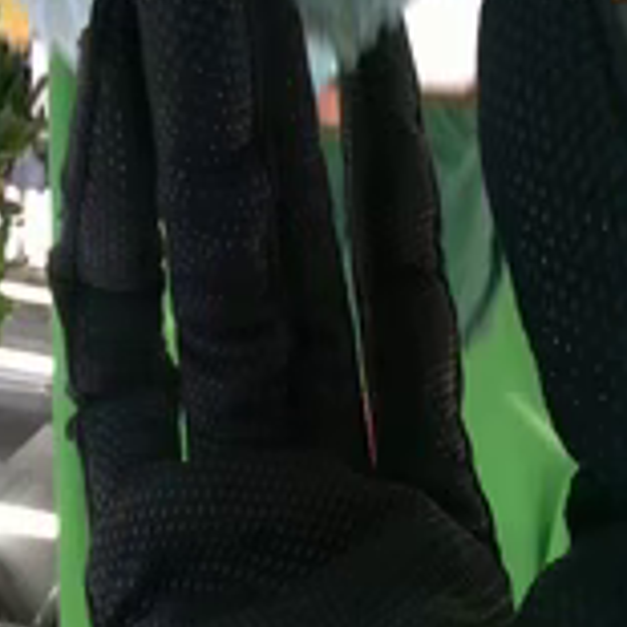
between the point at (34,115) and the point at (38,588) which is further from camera The point at (38,588)
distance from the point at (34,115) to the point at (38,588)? 2.04 metres
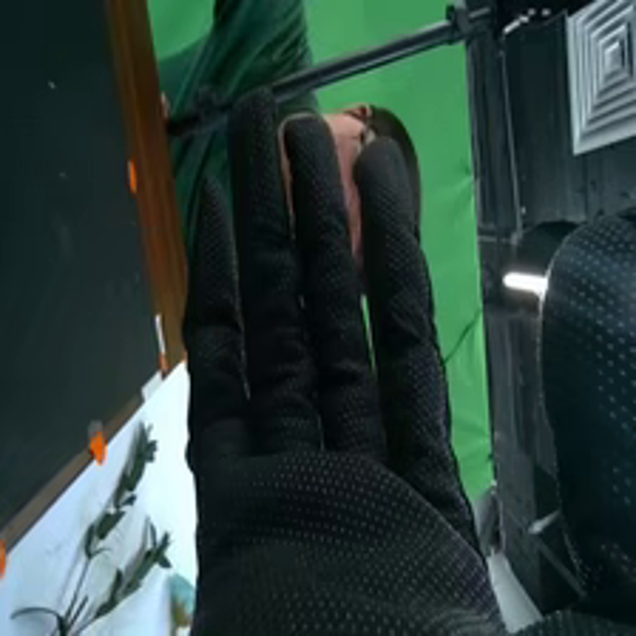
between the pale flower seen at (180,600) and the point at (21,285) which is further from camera The pale flower seen at (180,600)
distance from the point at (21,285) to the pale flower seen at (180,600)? 0.19 metres
